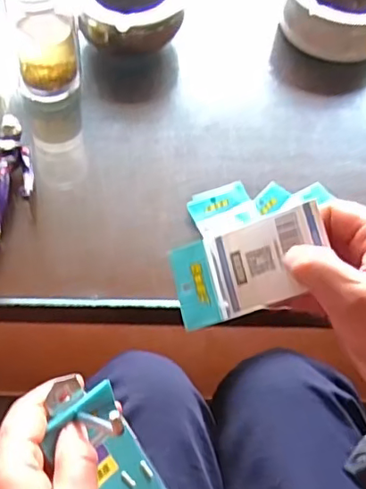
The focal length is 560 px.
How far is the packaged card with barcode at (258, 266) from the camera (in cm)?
35.1
